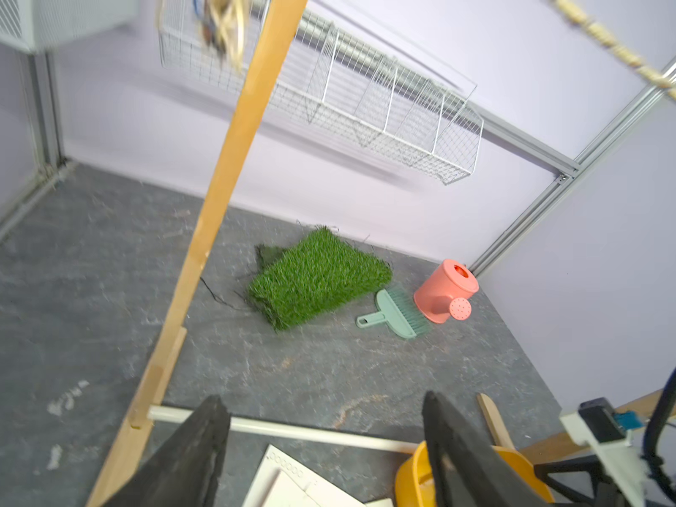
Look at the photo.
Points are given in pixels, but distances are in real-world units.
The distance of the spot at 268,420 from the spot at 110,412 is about 18.4 centimetres.
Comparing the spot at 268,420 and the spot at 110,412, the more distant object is the spot at 268,420.
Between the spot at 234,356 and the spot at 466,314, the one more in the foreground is the spot at 234,356.
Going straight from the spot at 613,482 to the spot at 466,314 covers 29.2 centimetres.
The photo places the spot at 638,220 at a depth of 70.5 centimetres.
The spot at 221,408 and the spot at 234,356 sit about 36.5 centimetres from each other.
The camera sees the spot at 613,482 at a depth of 31.2 centimetres.
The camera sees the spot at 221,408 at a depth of 8.8 centimetres.
